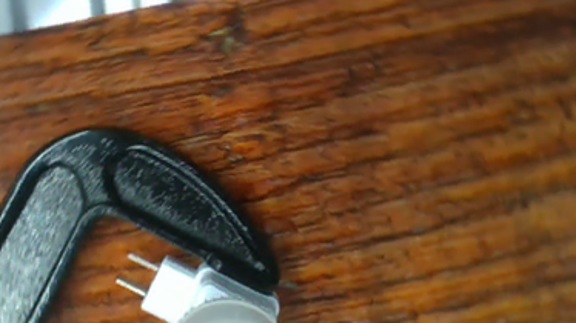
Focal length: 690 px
### From the camera, how far is the point at <419, 42> (cm)?
36 cm.

### I want to know how far the point at <513, 291> is from the camera. Report lengths in cm.
37 cm.

### For this image, determine the depth of the point at <365, 8>. Report lengths in cm.
36 cm.

### How far does the point at <404, 317> lie from the point of view of this shot (cm)?
37 cm.

### Any idea how far the point at <230, 43> is from the point at <348, 6> (cm)?
6 cm.

